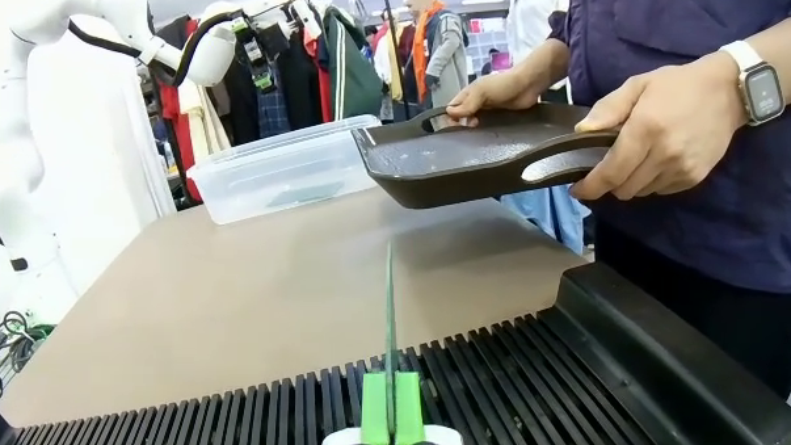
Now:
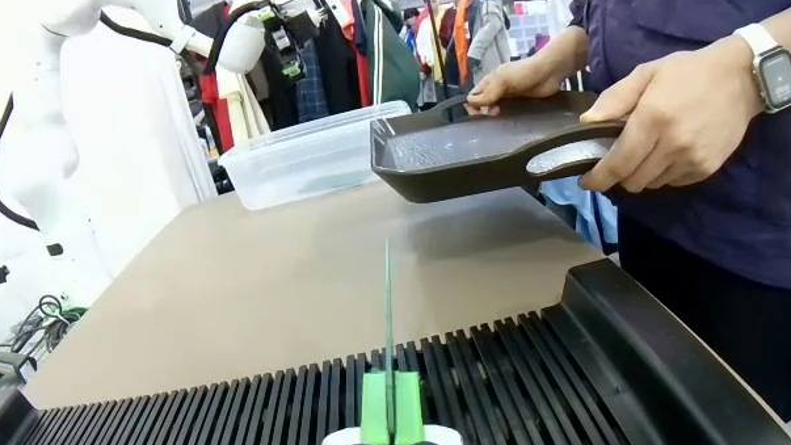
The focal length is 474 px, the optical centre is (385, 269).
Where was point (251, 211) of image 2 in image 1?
[219, 226]
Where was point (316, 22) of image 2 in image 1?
[287, 35]
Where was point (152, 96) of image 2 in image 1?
[114, 110]
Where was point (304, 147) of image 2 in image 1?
[276, 160]
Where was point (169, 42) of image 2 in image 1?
[138, 53]
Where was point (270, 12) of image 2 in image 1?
[243, 23]
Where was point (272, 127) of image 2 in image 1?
[232, 143]
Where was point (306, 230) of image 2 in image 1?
[281, 242]
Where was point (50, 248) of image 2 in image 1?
[14, 263]
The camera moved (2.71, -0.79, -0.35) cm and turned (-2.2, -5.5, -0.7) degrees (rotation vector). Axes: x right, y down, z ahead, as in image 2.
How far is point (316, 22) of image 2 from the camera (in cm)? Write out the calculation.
Same point in image 1: (287, 35)
Lens distortion: too large to triangulate
Depth by eye ≈ 75.9 cm
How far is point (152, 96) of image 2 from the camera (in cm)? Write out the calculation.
Same point in image 1: (114, 110)
Lens distortion: too large to triangulate
Depth by eye ≈ 174.0 cm
